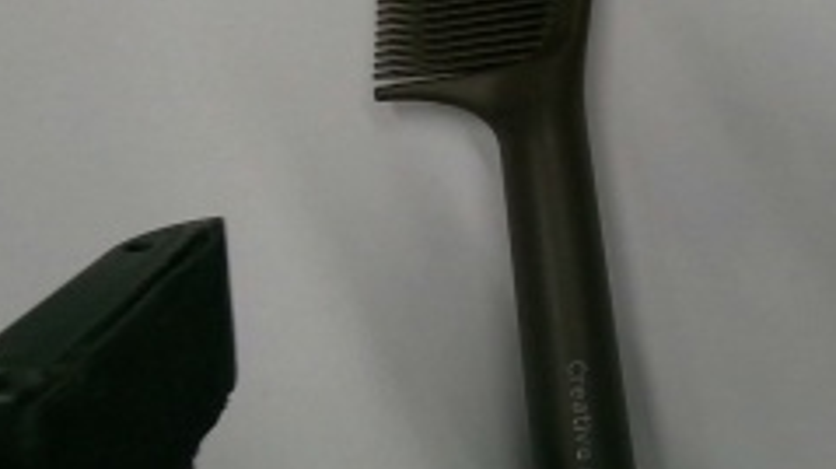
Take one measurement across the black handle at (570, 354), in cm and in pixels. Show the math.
True span ≈ 1.7 cm
Edges: (525, 361), (615, 349)
Span in pixels = √((615 - 525)² + (361 - 349)²) = 91 px
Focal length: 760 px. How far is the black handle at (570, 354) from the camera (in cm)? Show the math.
Depth = focal length × true span / span in pixels = 760 × 1.7 / 91 = 14.2 cm
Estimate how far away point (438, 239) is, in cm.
16.5
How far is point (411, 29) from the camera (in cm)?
17.2
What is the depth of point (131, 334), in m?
0.070
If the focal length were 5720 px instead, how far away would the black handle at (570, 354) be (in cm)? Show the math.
Depth = focal length × true span / span in pixels = 5720 × 1.7 / 91 = 106.9 cm
